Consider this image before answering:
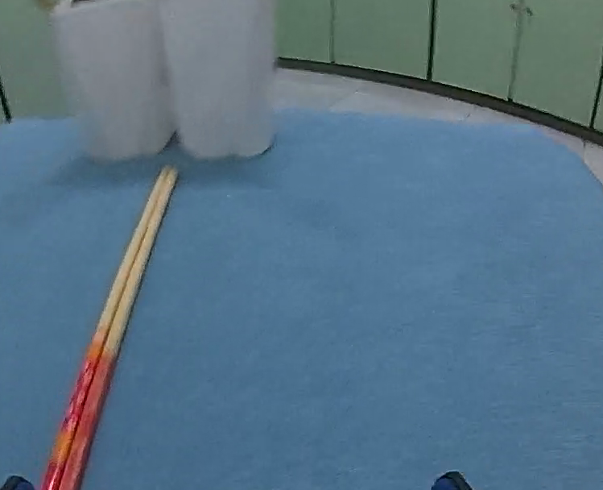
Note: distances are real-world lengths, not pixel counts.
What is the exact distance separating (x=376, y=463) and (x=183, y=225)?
169 mm

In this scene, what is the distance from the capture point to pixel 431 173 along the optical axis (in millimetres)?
323

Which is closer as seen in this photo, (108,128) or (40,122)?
(108,128)

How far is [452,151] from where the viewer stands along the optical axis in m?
0.356

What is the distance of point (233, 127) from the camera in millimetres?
323

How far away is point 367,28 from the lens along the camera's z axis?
6.854 feet

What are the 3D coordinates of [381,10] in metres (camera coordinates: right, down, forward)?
(0.375, -1.044, 2.007)

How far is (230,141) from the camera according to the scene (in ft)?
1.080

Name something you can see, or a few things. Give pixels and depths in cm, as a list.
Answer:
- chopsticks [113, 321]: 20.1 cm
- holders [178, 72]: 29.9 cm

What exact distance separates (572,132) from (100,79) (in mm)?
2043

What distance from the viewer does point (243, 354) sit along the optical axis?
19.1 cm

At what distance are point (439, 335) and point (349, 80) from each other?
2170 mm

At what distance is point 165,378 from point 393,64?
2192 mm

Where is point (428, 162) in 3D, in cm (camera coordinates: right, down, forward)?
(8.9, -5.9, 33.7)

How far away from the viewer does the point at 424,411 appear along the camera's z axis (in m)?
0.170

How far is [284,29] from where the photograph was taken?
229.3cm

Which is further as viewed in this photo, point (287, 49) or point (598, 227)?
point (287, 49)

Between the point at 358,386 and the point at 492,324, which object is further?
the point at 492,324
